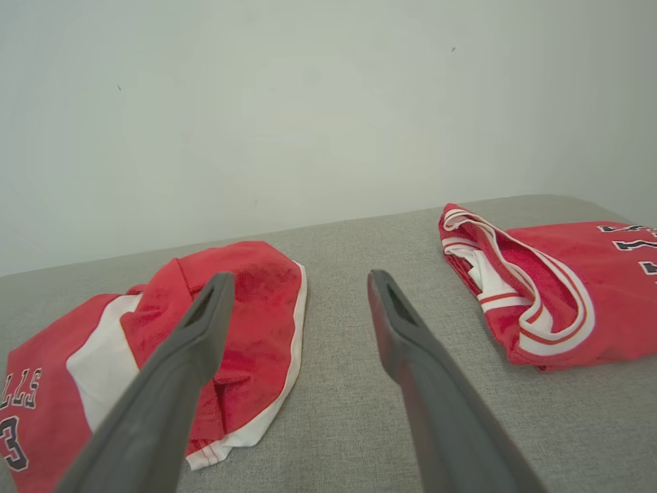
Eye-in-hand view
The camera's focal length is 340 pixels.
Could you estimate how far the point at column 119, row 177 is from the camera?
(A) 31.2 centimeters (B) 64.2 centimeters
(B) 64.2 centimeters

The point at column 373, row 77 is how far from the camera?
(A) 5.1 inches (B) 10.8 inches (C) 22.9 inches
(C) 22.9 inches

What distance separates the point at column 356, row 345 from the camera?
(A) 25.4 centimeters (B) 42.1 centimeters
(A) 25.4 centimeters

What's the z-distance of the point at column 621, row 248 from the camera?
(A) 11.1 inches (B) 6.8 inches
(A) 11.1 inches

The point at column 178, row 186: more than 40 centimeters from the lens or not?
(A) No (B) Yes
(B) Yes

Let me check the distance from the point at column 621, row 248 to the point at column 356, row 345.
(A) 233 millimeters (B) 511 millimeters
(A) 233 millimeters

